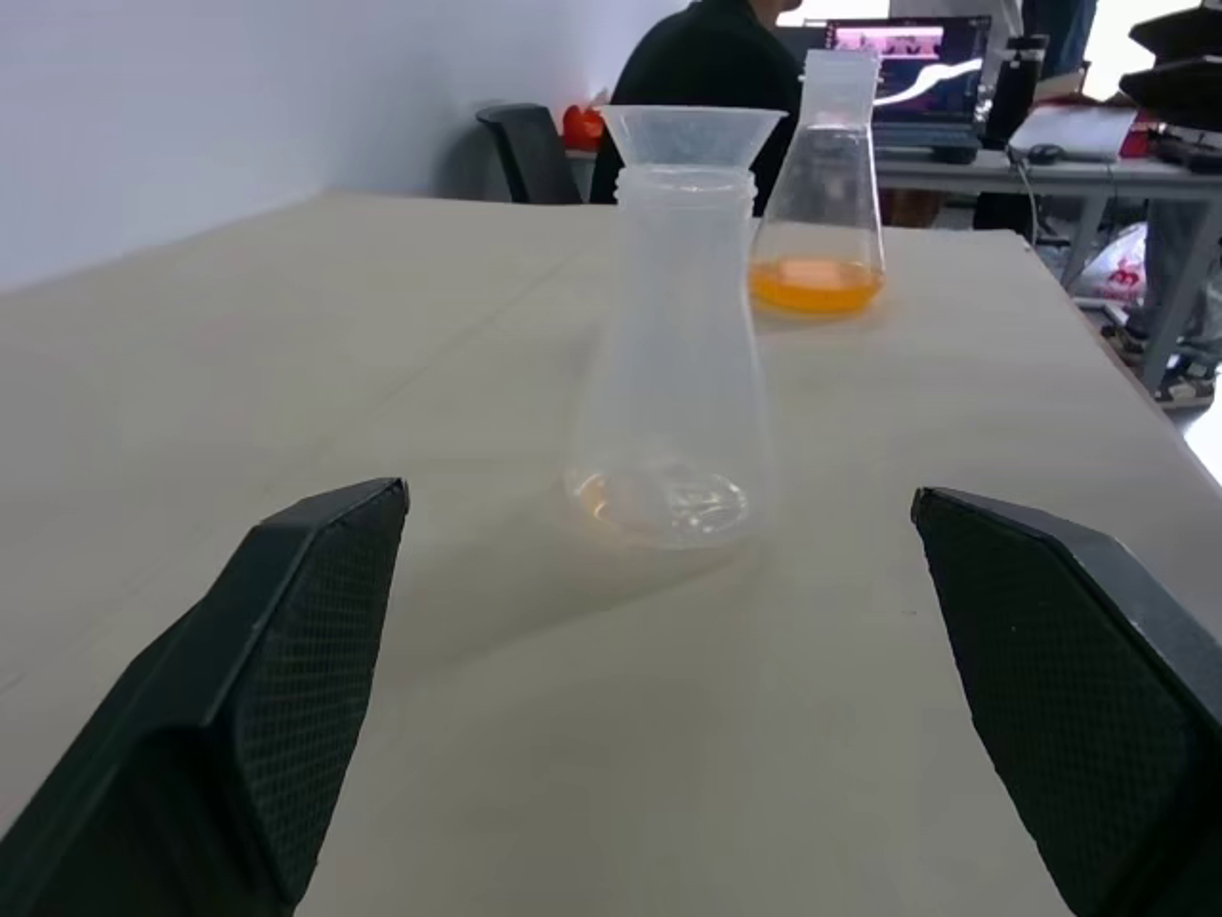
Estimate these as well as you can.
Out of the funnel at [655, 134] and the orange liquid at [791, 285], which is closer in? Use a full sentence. Measured from the camera, the closer of the funnel at [655, 134] and the orange liquid at [791, 285] is the funnel.
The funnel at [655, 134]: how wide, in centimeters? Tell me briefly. The funnel at [655, 134] is roughly 1.6 centimeters across.
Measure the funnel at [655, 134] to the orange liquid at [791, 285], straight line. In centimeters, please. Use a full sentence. Measured point to point, the funnel at [655, 134] and the orange liquid at [791, 285] are 26.1 centimeters apart.
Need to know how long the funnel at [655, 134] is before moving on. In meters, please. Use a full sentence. Measured end to end, the funnel at [655, 134] is approximately 0.047 meters.
